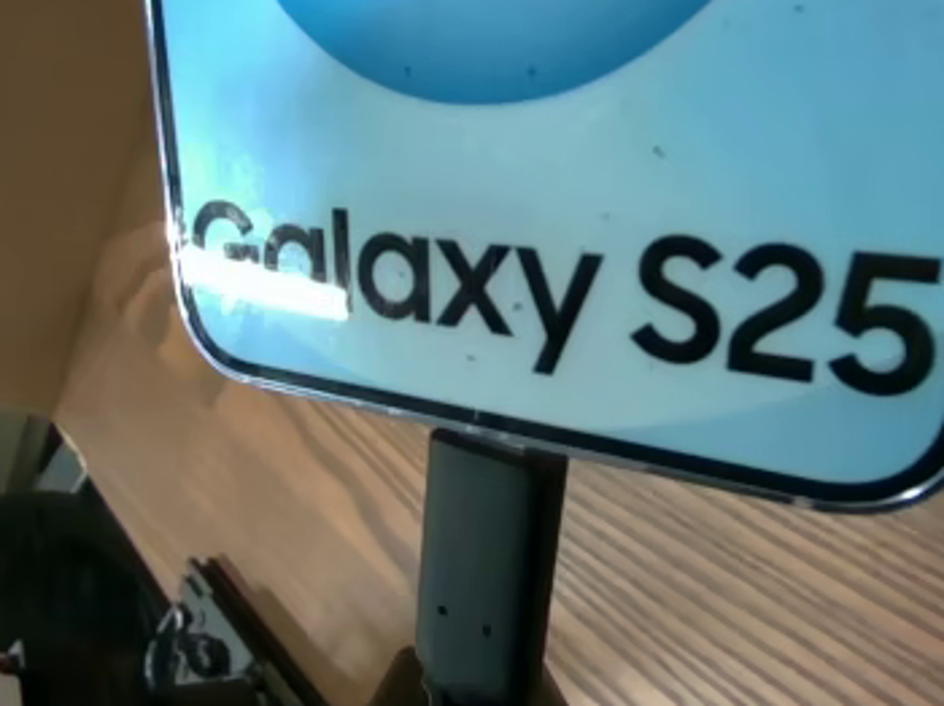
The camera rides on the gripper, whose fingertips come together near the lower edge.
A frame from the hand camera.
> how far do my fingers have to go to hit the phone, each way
Right 9 millimetres, then up 61 millimetres, then back 11 millimetres.
